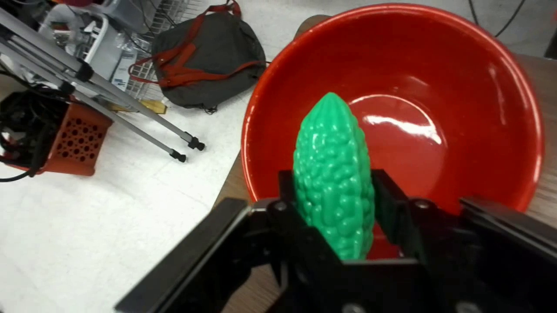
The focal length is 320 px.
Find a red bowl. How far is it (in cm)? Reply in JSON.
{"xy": [428, 78], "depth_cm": 21.7}
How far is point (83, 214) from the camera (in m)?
1.244
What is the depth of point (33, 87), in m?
0.980
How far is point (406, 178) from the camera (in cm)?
22.4
